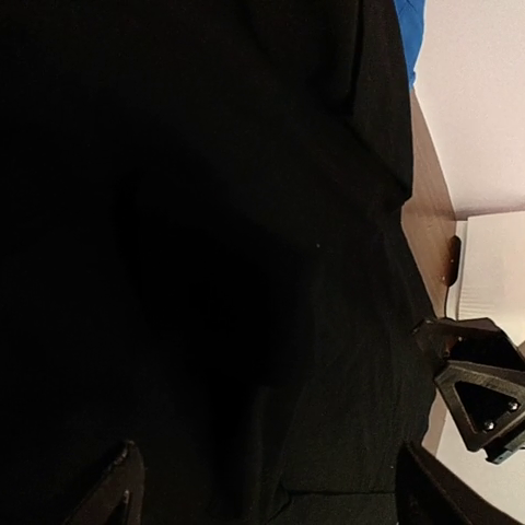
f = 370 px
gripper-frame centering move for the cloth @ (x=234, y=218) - 1.6 centimeters left, 4.1 centimeters up
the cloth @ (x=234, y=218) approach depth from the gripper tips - 9.8 centimeters
